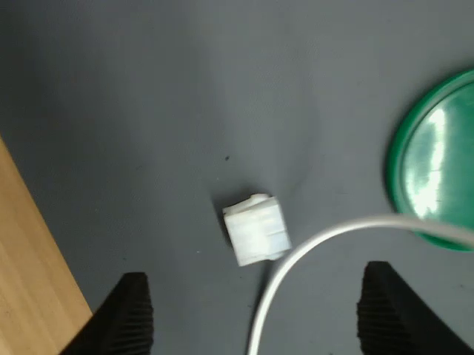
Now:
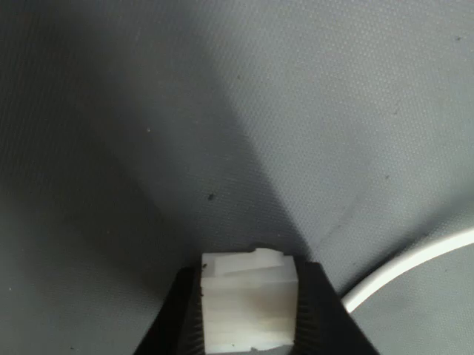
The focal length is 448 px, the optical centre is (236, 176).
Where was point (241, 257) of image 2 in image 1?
[247, 202]
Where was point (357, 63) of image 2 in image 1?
[319, 95]
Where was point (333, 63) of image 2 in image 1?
[307, 93]
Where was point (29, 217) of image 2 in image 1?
[126, 165]
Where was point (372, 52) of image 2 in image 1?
[327, 90]
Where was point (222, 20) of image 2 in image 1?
[254, 65]
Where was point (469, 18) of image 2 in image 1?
[374, 78]
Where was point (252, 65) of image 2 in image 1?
[266, 90]
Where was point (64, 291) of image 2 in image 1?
[134, 218]
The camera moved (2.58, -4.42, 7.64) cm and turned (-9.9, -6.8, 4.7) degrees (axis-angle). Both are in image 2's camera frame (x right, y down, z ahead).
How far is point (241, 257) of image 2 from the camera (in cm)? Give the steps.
Match in image 1: (247, 202)
Lens distortion: small
With the camera's turn undone = (247, 202) rotated by (9.9, 6.8, -4.7) degrees = (300, 121)
Shift in y = 121 − 257 = -136 px
Pixels from centre = 121 − 176 = -55 px
Depth = (focal length × move down − pixels from centre × move ahead) / shift = (448 × (-4.42) − (-55) × 7.64) / (-136) = (-1980.16 − (-420.2)) / (-136) = -1559.96 / (-136) = 11.5 cm
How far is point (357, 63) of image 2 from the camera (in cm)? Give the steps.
Match in image 1: (319, 95)
Lens distortion: small
With the camera's turn undone = (319, 95) rotated by (9.9, 6.8, -4.7) degrees = (370, -2)
Shift in y = -2 − 63 = -65 px
Pixels from centre = -2 − 176 = -178 px
Depth = (focal length × move down − pixels from centre × move ahead) / shift = (448 × (-4.42) − (-178) × 7.64) / (-65) = (-1980.16 − (-1359.92)) / (-65) = -620.24 / (-65) = 9.5 cm
